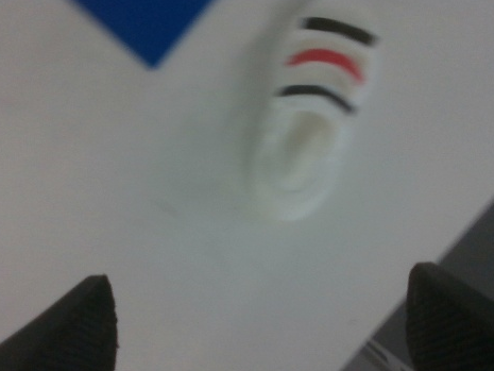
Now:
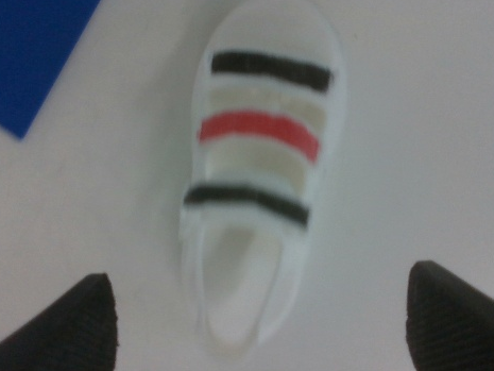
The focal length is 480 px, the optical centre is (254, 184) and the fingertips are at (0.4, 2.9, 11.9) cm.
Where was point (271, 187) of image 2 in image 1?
[334, 90]
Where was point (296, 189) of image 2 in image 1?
[348, 95]
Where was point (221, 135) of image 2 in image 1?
[304, 61]
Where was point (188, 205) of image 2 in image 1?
[281, 97]
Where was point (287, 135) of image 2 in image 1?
[345, 65]
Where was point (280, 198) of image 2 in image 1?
[339, 96]
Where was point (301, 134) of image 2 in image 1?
[354, 66]
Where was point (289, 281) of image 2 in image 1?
[327, 178]
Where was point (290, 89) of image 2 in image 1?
[350, 42]
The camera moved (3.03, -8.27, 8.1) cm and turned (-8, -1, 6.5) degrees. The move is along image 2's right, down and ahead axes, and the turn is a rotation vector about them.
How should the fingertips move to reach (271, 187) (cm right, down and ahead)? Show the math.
Same point in image 1: (334, 90)
Lens distortion: small
Corrected for the turn = (334, 90) rotated by (8, 1, -6.5) degrees = (330, 8)
Disparity in y = 8 − 187 = -179 px
Pixels from centre = 8 − 184 = -176 px
Depth = (focal length × move down − pixels from centre × move ahead) ÷ disparity = (480 × (-8.27) − (-176) × 8.1) ÷ (-179) = (-3969.6 − (-1425.6)) ÷ (-179) = -2544 ÷ (-179) = 14.2 cm
Right of the camera = (x − centre x) × depth ÷ focal length = (271 − 254) × 14.2 ÷ 480 = 0.5 cm
Down from the camera = (y − centre y) × depth ÷ focal length = (187 − 184) × 14.2 ÷ 480 = 0.1 cm
From the fingertips = (right, down, depth) − fingertips = (0.5, 0.1, 14.2) − (0.4, 2.9, 11.9) = (0.1, -2.8, 2.3) cm
Between the fingers? no
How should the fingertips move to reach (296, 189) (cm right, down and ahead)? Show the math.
Same point in image 1: (348, 95)
Lens distortion: small
Corrected for the turn = (348, 95) rotated by (8, 1, -6.5) degrees = (345, 12)
Disparity in y = 12 − 189 = -177 px
Pixels from centre = 12 − 184 = -172 px
Depth = (focal length × move down − pixels from centre × move ahead) ÷ disparity = (480 × (-8.27) − (-172) × 8.1) ÷ (-177) = (-3969.6 − (-1393.2)) ÷ (-177) = -2576.4 ÷ (-177) = 14.6 cm
Right of the camera = (x − centre x) × depth ÷ focal length = (296 − 254) × 14.6 ÷ 480 = 1.3 cm
Down from the camera = (y − centre y) × depth ÷ focal length = (189 − 184) × 14.6 ÷ 480 = 0.2 cm
From the fingertips = (right, down, depth) − fingertips = (1.3, 0.2, 14.6) − (0.4, 2.9, 11.9) = (0.9, -2.7, 2.7) cm
Between the fingers? no
